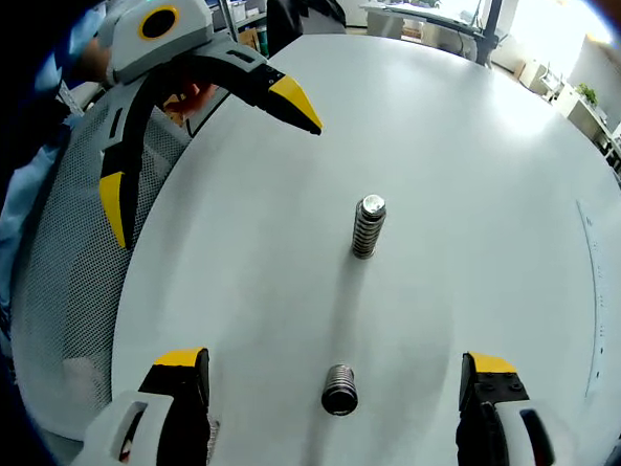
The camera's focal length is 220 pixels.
estimated depth of the surface at [322, 282]: 6.0 in
the surface at [501, 322] distance from the surface at [319, 339]: 5.7 in
line length the surface at [221, 352] to the surface at [322, 282]: 3.6 in
